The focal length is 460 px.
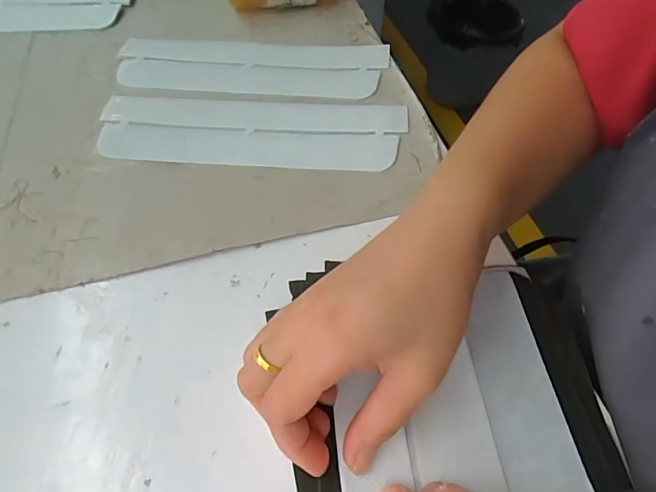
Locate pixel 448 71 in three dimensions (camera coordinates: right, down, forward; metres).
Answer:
(0.412, -0.599, 1.595)

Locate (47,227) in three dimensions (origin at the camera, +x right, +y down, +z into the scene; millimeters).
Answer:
(-177, -12, 292)

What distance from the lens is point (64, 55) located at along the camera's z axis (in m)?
0.399

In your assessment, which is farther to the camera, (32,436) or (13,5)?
(13,5)

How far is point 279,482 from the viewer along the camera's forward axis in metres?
0.205

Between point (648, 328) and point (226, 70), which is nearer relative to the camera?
point (648, 328)

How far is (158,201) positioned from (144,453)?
15.6 centimetres

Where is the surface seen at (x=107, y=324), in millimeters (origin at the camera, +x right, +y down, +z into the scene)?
(-120, 43, 254)

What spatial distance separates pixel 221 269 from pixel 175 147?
0.117m

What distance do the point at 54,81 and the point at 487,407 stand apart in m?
0.398

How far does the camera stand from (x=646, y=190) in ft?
0.670

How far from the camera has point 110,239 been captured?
285 millimetres

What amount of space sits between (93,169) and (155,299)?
0.405 feet

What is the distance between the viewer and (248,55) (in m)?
0.402

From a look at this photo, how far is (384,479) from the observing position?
20.3 centimetres

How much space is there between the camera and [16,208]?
0.985 feet

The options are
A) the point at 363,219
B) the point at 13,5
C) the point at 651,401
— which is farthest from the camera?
the point at 13,5

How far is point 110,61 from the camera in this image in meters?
0.397

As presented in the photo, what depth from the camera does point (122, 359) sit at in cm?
24.2

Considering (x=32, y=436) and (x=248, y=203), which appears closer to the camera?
(x=32, y=436)

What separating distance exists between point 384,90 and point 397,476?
11.07 inches

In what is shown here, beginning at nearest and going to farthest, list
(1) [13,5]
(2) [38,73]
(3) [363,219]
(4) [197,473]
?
(4) [197,473] < (3) [363,219] < (2) [38,73] < (1) [13,5]

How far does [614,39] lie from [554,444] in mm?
201
